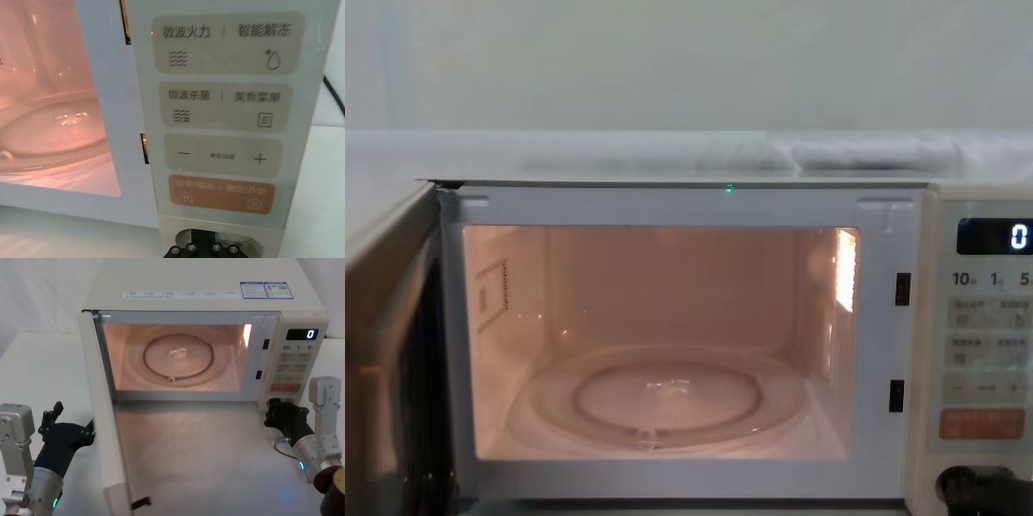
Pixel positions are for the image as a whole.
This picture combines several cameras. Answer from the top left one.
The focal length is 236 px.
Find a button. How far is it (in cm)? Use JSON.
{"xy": [247, 245], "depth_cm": 16.2}
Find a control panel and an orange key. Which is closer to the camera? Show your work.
Control panel: pixel (220, 118), depth ≈ 11.0 cm
Orange key: pixel (220, 197), depth ≈ 13.5 cm
Compare the depths: 11.0 < 13.5
Answer: control panel
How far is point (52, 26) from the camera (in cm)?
40.3
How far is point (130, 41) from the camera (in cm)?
10.4
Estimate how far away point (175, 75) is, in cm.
10.4
